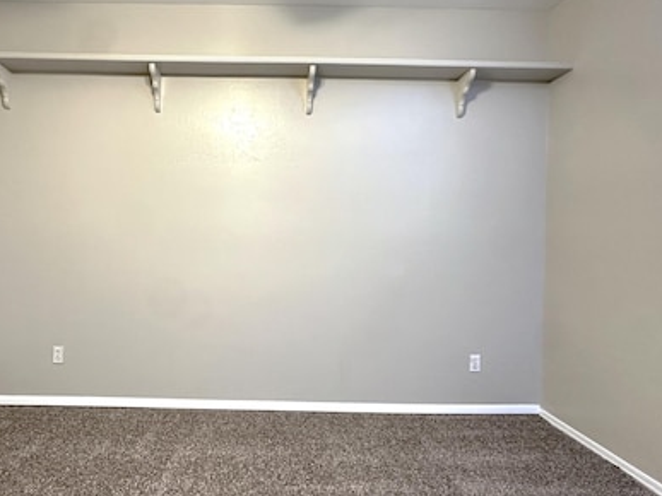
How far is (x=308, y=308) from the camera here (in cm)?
313

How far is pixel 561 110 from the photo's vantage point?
3155 mm

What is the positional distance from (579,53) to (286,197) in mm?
1880

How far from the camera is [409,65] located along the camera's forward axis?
2.86m

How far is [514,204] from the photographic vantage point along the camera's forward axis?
3289 mm

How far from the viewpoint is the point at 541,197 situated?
3.32 meters

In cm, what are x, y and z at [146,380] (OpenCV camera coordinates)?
(-121, 86, 298)

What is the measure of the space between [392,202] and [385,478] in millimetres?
1611

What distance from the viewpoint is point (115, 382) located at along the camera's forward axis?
9.69ft

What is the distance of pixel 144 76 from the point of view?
2.87 meters

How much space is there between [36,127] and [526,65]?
300 cm

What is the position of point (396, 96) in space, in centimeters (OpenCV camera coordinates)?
(39, -97, 314)

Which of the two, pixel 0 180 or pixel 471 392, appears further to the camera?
pixel 471 392

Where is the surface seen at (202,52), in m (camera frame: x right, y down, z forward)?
(-0.83, -1.25, 2.94)

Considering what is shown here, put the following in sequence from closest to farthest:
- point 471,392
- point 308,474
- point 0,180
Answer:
1. point 308,474
2. point 0,180
3. point 471,392

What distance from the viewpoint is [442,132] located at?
3.20 m

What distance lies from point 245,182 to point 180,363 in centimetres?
125

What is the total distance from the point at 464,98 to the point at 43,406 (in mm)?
3305

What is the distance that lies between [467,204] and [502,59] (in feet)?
3.14

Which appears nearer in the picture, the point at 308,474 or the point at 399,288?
the point at 308,474

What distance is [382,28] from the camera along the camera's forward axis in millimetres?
3105

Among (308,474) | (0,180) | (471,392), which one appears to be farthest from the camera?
(471,392)
